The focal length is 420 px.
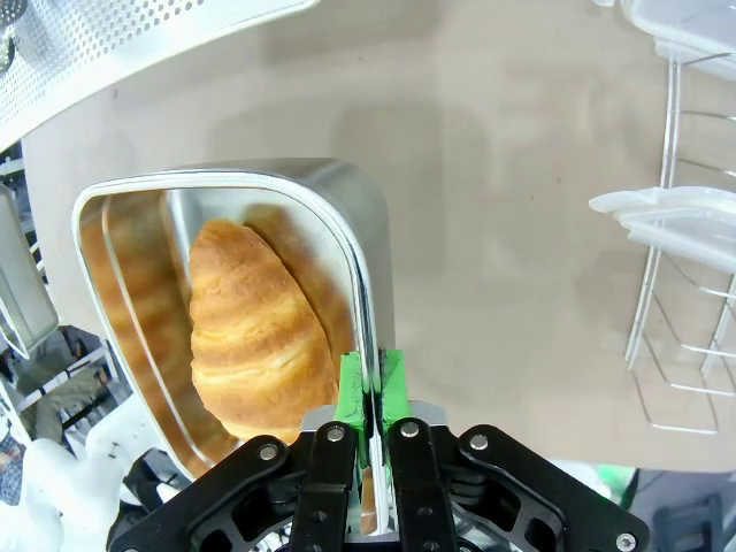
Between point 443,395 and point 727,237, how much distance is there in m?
0.321

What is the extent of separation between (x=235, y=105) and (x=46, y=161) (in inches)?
18.07

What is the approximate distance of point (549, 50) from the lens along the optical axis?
0.883 ft

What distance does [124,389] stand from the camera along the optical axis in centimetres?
236.6

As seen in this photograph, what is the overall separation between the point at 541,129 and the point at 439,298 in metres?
0.177

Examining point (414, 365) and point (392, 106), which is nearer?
point (392, 106)

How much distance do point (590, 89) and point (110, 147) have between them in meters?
0.566

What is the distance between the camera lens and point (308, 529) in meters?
0.072

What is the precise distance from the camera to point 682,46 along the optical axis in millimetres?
207

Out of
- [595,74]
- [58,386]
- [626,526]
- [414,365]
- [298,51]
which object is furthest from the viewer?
[58,386]

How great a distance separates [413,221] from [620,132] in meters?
0.194

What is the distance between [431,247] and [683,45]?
279 millimetres

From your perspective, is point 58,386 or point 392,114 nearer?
point 392,114

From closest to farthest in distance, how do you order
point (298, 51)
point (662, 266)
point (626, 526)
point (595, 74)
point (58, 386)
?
point (626, 526), point (595, 74), point (662, 266), point (298, 51), point (58, 386)

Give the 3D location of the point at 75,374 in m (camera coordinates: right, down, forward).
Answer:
(-1.791, 0.549, 2.084)

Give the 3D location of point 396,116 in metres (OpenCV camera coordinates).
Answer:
(0.023, -0.142, 0.336)

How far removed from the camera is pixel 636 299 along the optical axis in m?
0.315

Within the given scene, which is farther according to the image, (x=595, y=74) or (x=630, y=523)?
(x=595, y=74)

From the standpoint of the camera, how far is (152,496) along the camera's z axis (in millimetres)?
1812

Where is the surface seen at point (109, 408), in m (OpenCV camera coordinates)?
(-1.926, 0.926, 2.619)

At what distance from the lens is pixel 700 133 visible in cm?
24.1

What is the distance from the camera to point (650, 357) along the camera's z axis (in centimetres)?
32.6

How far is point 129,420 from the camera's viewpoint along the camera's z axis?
0.723 metres
